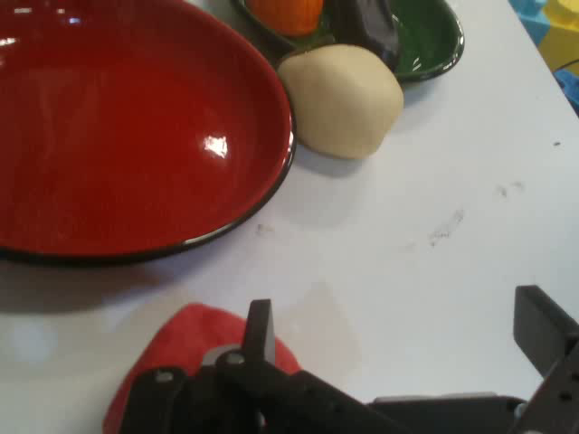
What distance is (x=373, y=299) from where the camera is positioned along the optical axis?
12.79 inches

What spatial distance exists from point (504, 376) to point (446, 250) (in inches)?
3.48

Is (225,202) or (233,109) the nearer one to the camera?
(225,202)

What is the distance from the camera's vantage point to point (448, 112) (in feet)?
1.56

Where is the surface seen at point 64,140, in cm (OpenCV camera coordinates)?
(-13.5, -4.6, 33.0)

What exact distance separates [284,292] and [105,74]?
19.8 cm

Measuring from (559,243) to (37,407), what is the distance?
0.35 metres

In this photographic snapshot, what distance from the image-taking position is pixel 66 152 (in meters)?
0.33

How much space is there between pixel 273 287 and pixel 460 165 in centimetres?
20.5

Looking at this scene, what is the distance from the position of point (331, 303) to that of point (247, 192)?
0.269ft

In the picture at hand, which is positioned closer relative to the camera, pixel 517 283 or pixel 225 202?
pixel 225 202

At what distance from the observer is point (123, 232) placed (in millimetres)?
301

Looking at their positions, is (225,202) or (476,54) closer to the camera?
(225,202)

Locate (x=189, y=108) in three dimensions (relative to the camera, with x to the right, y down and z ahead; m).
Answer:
(-0.070, -0.075, 0.378)

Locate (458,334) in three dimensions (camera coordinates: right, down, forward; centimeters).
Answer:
(9.9, 7.0, 32.7)

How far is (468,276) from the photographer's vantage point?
1.177 ft

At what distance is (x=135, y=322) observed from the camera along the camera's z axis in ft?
0.90

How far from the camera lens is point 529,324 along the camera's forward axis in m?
0.16

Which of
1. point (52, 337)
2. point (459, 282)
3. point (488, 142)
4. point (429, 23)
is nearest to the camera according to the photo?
point (52, 337)

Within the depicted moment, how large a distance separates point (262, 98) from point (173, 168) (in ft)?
0.27

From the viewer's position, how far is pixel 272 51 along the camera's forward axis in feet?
1.47

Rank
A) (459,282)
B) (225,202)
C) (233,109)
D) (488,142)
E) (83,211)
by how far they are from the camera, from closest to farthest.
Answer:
1. (83,211)
2. (225,202)
3. (459,282)
4. (233,109)
5. (488,142)

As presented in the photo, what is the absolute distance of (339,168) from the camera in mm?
390
